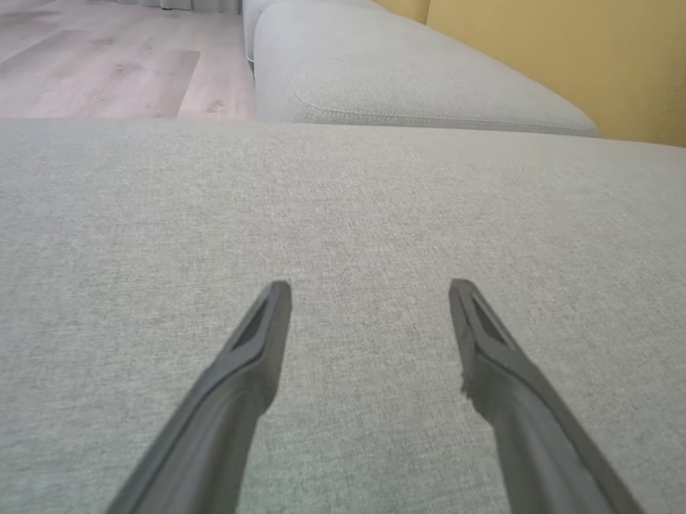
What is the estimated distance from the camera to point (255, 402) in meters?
0.081

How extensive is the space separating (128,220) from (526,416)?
211mm

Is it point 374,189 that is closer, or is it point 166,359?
point 166,359

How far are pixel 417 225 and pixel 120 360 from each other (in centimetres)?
16.1

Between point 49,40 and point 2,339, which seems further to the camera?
point 49,40

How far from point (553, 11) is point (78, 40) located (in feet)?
7.174

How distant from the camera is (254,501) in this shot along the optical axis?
0.396 feet

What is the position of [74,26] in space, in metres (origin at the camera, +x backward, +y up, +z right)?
(-2.276, 1.283, -1.485)

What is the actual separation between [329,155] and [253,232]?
4.60 inches

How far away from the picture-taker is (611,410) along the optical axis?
0.506 feet

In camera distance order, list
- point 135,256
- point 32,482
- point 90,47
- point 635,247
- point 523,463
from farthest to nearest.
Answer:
1. point 90,47
2. point 635,247
3. point 135,256
4. point 32,482
5. point 523,463

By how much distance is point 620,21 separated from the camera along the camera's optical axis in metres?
0.686

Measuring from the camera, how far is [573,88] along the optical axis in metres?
0.789

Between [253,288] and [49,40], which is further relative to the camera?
[49,40]

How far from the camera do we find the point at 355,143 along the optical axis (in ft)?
1.099

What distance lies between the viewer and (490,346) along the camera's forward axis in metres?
0.079

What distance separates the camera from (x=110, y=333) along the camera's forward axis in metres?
0.159

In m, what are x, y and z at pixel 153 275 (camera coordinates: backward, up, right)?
(-0.185, -0.008, -0.084)

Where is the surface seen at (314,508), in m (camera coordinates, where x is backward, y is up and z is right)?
(-0.121, -0.076, -0.009)

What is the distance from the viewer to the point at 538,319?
18.7 centimetres

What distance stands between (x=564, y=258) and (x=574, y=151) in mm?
222

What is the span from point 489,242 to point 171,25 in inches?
117.00

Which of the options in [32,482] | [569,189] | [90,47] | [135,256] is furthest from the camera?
[90,47]
